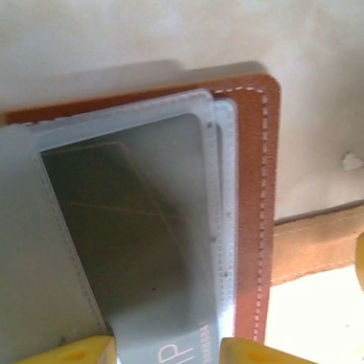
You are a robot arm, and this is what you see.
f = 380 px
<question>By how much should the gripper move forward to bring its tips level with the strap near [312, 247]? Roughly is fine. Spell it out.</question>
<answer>Twenty-nine millimetres</answer>
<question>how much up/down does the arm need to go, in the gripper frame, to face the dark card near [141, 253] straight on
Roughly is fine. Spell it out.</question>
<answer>Up twenty-seven millimetres</answer>
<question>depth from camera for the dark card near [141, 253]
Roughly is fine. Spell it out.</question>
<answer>Eighty-six millimetres</answer>
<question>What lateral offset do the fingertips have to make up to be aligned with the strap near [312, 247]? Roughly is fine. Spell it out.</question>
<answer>Right forty-four millimetres</answer>
